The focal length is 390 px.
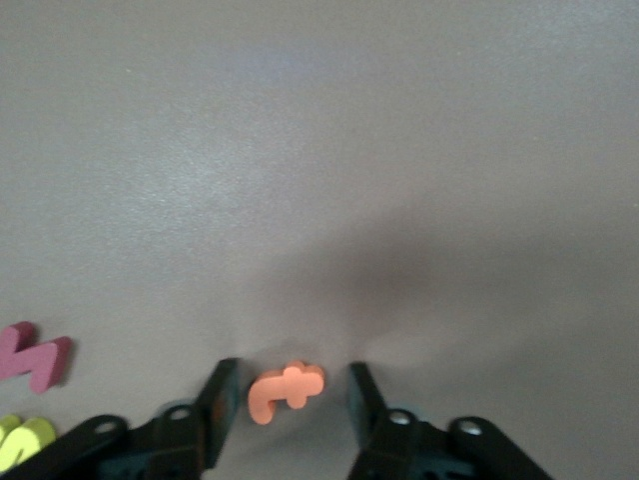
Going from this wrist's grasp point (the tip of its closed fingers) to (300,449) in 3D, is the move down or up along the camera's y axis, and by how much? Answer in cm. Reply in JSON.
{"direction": "down", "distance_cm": 2.5}

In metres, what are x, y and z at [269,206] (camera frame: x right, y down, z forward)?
(-0.021, -0.014, 0.153)

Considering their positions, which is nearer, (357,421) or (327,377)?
(357,421)

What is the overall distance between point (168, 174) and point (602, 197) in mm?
170

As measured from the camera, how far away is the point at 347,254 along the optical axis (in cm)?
15.2

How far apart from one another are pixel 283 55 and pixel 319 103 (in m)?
0.024

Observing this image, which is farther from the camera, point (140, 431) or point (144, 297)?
point (144, 297)

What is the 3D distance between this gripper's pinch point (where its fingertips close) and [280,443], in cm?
2.4

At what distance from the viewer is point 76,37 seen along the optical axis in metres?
0.154

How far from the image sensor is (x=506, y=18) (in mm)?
146

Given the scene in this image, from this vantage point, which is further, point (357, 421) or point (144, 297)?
point (144, 297)

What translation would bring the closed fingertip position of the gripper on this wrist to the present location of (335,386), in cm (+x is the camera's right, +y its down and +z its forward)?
(1.6, -0.2, -0.9)

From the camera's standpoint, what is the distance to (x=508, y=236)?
149 millimetres

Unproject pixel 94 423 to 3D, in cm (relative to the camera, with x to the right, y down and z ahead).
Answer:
(-6.4, 5.1, 10.8)

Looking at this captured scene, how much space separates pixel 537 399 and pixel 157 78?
0.649 feet

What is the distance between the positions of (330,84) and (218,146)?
5.1 cm

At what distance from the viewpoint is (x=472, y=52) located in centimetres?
14.7

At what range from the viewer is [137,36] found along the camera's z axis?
0.502ft

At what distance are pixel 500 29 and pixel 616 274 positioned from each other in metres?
0.104

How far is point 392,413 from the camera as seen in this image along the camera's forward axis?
11.5 centimetres

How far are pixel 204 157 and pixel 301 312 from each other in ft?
0.239

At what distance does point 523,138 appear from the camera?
5.81 inches

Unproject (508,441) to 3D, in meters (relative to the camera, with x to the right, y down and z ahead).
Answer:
(0.050, 0.053, 0.102)

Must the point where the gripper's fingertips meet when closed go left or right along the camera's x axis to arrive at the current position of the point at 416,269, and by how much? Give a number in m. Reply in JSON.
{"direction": "right", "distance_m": 0.048}

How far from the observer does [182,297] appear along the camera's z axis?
0.156 metres
